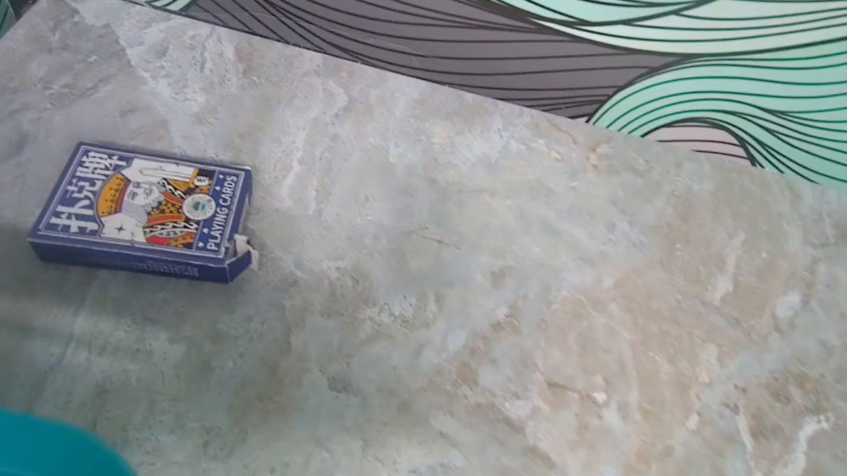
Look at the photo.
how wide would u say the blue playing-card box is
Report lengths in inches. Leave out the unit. 2.4
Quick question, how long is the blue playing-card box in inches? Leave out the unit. 3.6
